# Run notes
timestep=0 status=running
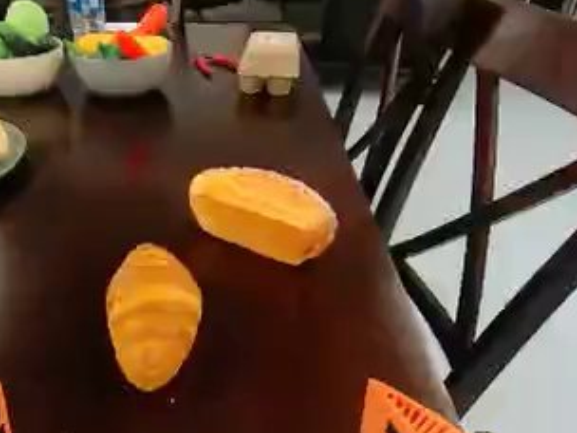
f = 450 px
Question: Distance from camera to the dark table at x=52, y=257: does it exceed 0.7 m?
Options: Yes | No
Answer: No

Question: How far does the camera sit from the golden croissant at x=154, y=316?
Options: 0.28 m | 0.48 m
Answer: 0.28 m

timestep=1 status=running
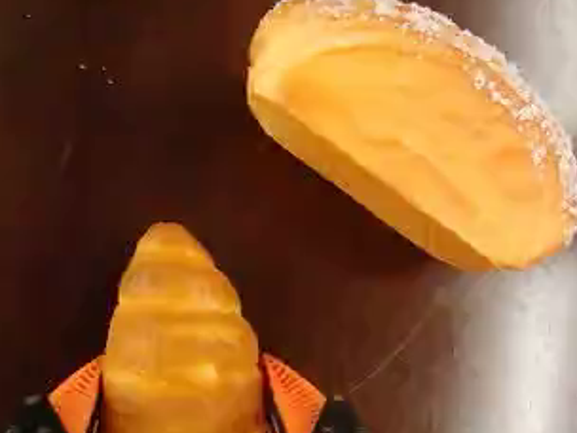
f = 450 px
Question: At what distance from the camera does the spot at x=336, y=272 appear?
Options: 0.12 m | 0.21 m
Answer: 0.21 m

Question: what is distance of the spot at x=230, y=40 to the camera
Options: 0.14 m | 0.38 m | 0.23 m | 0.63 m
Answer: 0.23 m

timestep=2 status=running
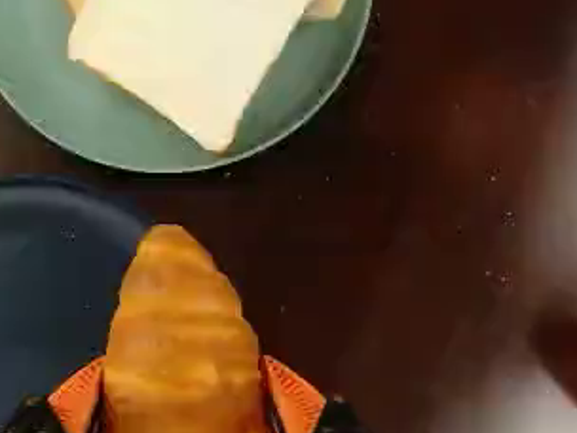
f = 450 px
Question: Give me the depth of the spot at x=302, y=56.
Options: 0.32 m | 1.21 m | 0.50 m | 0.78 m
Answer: 0.32 m

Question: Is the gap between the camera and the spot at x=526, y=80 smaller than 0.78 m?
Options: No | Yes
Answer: Yes

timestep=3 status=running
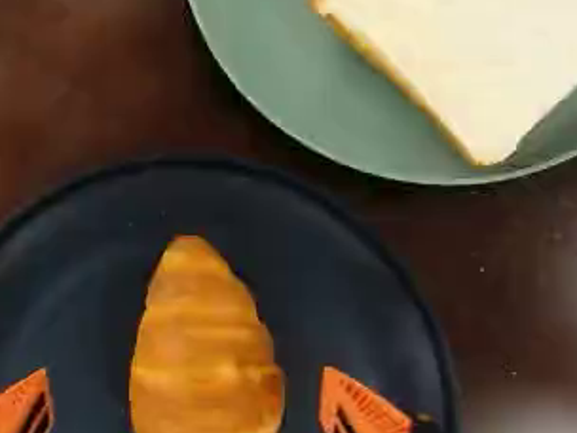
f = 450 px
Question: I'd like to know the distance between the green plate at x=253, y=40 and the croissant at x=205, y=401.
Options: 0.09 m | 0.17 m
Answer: 0.17 m

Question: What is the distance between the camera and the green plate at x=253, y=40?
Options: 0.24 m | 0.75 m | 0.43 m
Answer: 0.24 m

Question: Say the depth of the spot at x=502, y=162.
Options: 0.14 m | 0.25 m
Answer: 0.25 m

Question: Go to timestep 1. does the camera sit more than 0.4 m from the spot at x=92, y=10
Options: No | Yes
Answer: No

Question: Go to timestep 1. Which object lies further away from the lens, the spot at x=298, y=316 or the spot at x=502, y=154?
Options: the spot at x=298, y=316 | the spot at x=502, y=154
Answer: the spot at x=298, y=316

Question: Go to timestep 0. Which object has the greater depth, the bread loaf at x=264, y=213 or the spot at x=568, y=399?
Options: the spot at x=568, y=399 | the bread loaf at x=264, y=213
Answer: the spot at x=568, y=399

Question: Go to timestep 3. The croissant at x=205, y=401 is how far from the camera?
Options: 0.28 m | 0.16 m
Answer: 0.16 m

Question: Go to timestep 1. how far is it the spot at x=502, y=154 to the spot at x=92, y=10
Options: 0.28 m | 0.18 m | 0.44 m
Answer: 0.18 m

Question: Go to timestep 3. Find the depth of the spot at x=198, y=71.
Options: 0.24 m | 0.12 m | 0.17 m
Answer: 0.24 m

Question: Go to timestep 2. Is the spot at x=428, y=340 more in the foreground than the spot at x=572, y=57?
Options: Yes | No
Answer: Yes

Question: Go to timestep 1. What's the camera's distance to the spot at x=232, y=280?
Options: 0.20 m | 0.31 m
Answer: 0.20 m

